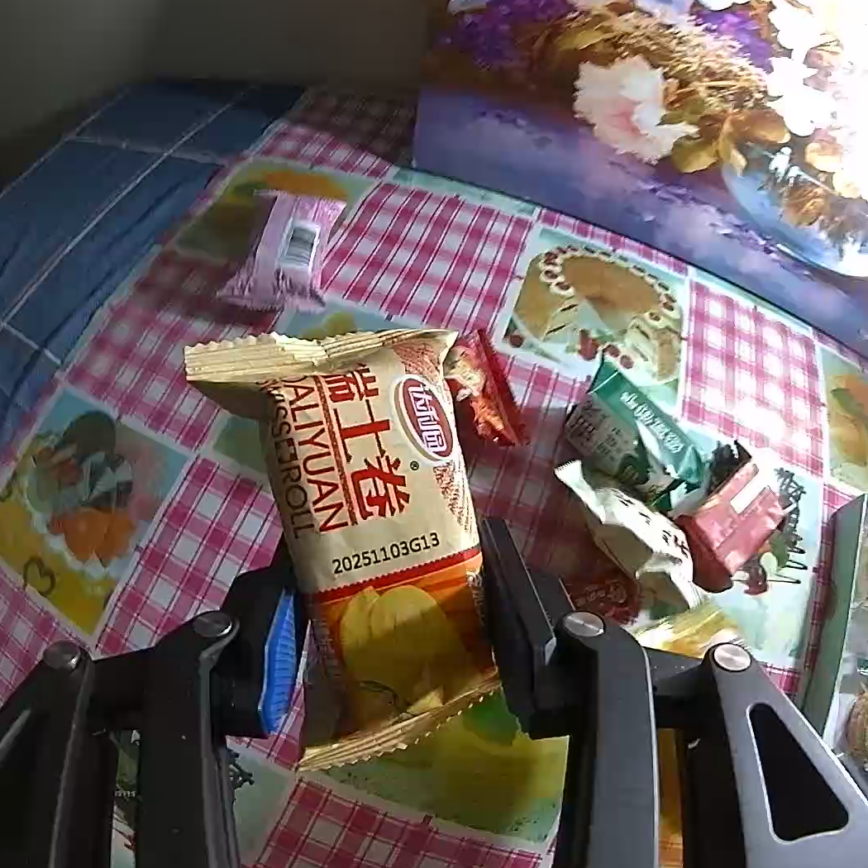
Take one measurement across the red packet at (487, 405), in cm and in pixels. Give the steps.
True size ≈ 6.1 cm
Edge pixels: (459, 338), (505, 446)
Apparent size = sqrt((505 - 459)^2 + (446 - 338)^2) = 117 px
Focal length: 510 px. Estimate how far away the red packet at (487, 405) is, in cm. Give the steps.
Depth = focal length * true size / apparent size = 510 * 6.1 / 117 = 26.6 cm
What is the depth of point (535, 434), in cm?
26.7
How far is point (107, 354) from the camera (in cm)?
29.9
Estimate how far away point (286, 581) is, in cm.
9.3
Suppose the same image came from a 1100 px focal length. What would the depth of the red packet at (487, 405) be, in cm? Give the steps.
Depth = focal length * true size / apparent size = 1100 * 6.1 / 117 = 57.4 cm
